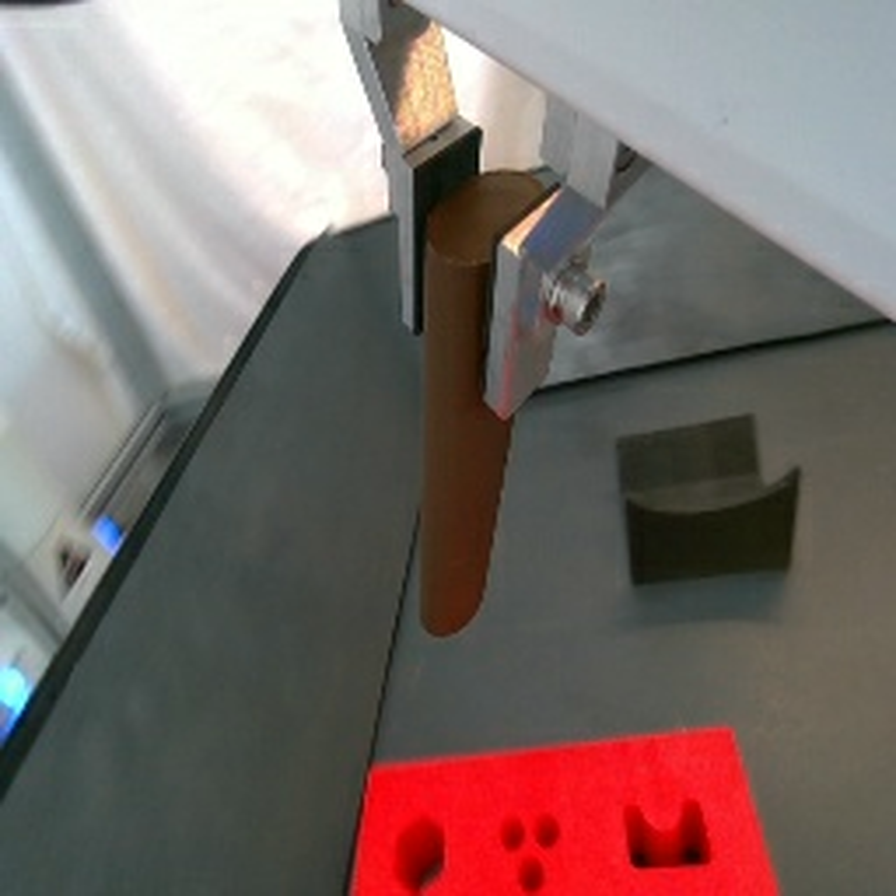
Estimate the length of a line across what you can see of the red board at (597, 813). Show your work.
Physical span ~ 22.7 cm
Endpoints: (365, 813), (754, 813)
Span in the image = 754 - 365 = 389 px
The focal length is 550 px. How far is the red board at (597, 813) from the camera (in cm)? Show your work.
Depth = focal length * physical span / span in the image = 550 * 22.7 / 389 = 32.1 cm
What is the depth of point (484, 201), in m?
0.131
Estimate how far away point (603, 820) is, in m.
0.310
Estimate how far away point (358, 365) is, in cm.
63.8
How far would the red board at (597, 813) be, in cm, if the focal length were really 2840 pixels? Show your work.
Depth = focal length * physical span / span in the image = 2840 * 22.7 / 389 = 165.7 cm
